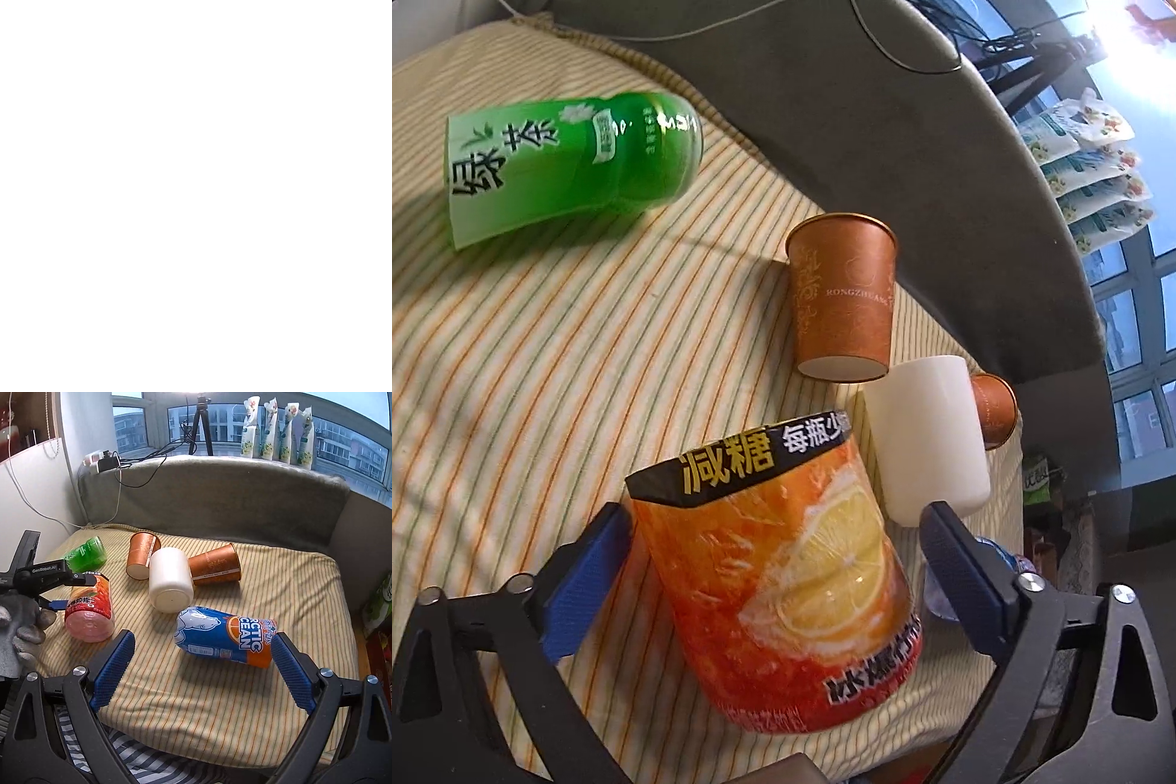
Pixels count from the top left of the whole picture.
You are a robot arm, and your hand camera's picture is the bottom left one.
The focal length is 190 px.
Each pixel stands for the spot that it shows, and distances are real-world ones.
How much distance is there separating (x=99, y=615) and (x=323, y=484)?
50.8 cm

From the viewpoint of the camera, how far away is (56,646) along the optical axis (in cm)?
26.3

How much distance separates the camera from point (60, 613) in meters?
0.319

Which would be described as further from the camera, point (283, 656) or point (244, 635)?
point (244, 635)

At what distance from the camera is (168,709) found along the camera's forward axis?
0.658 ft

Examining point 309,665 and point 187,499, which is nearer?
point 309,665

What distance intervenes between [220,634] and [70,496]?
0.729 meters

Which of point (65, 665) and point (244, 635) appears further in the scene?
point (65, 665)

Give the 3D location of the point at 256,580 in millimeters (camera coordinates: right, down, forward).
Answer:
(117, -15, 347)

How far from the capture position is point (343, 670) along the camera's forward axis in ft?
0.650

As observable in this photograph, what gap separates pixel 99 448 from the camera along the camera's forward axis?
1.807 ft

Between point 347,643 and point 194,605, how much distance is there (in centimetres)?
28.0

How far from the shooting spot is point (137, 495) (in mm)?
475

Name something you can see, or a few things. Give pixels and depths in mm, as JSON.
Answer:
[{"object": "green tea-label cup", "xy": [87, 556], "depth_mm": 380}, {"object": "striped yellow cushion", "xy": [215, 694], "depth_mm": 212}, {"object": "white plastic cup", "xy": [170, 582], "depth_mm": 268}]

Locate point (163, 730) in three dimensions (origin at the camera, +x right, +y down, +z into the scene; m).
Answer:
(-0.042, 0.176, 0.179)

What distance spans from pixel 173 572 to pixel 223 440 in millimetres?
1120

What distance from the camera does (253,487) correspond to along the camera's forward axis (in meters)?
0.379

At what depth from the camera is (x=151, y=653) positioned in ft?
0.853
